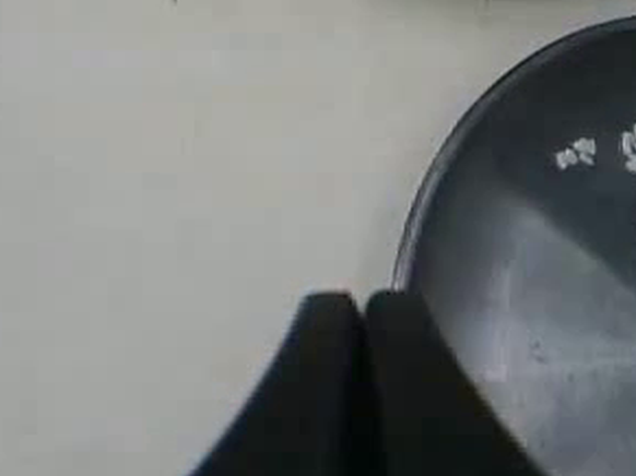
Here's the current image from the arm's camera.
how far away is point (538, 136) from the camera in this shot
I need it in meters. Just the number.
0.320
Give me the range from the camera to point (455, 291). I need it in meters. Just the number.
0.312
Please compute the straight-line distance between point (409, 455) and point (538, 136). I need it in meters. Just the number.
0.246
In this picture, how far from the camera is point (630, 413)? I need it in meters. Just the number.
0.321
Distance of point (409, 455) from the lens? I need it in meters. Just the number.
0.085
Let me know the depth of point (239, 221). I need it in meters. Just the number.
0.305
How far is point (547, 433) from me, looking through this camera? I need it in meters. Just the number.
0.316
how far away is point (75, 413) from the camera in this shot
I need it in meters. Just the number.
0.290
